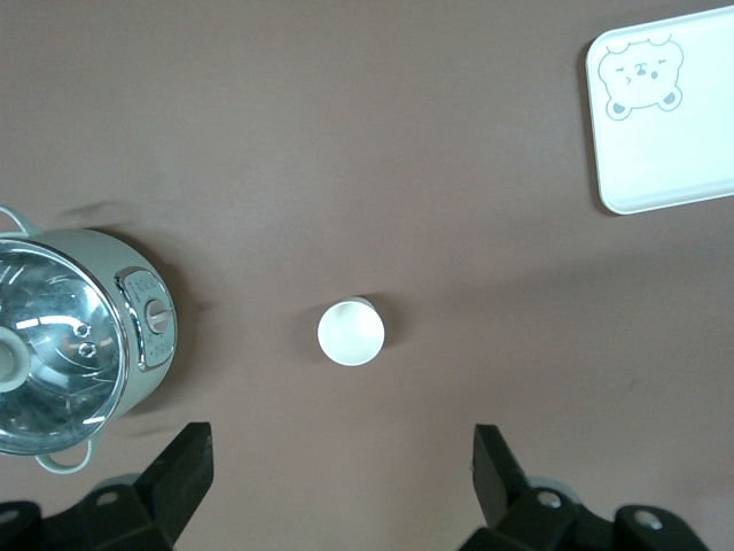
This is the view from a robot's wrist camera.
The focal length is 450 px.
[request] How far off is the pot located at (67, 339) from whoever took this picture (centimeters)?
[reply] Maybe 51.4 centimeters.
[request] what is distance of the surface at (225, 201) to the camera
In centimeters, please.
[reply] About 57.8 centimeters from the camera.
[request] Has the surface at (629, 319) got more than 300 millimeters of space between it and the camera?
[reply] Yes.
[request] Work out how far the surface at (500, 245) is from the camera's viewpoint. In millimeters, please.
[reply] The depth is 576 millimeters.
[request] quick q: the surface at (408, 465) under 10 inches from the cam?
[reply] No.
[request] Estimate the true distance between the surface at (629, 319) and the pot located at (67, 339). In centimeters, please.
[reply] It's about 70.0 centimeters.
